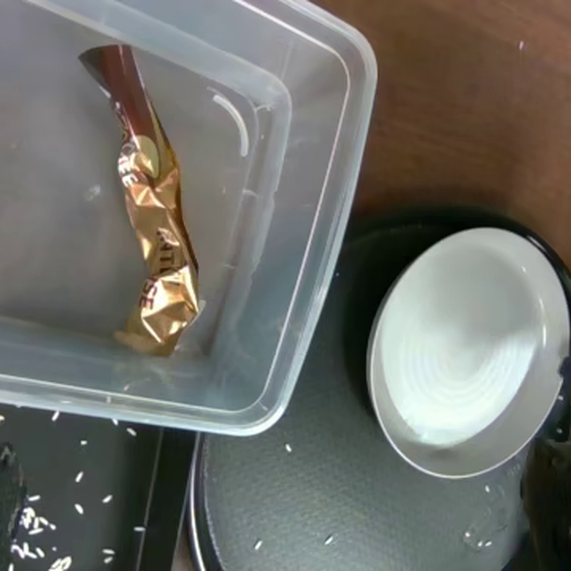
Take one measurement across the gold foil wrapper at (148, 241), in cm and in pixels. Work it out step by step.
Real span ~ 15.7 cm
Edge pixels: (124, 44), (163, 354)
Span in pixels = sqrt((163 - 124)**2 + (354 - 44)**2) = 312 px
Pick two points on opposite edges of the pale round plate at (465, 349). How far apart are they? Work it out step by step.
Real span ~ 18.7 cm
Edge pixels: (435, 476), (499, 231)
Span in pixels = sqrt((499 - 435)**2 + (476 - 231)**2) = 253 px
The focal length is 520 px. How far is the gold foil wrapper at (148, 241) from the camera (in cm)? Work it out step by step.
Distance from the camera = focal length * real span / span in pixels = 520 * 15.7 / 312 = 26.2 cm
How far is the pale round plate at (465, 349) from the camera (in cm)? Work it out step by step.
Distance from the camera = focal length * real span / span in pixels = 520 * 18.7 / 253 = 38.4 cm
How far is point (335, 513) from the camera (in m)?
0.368
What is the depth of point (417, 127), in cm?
36.8
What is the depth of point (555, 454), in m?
0.086
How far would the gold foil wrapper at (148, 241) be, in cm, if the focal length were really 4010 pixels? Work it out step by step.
Distance from the camera = focal length * real span / span in pixels = 4010 * 15.7 / 312 = 201.8 cm
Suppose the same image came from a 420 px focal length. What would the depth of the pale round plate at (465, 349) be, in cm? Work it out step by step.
Distance from the camera = focal length * real span / span in pixels = 420 * 18.7 / 253 = 31.0 cm
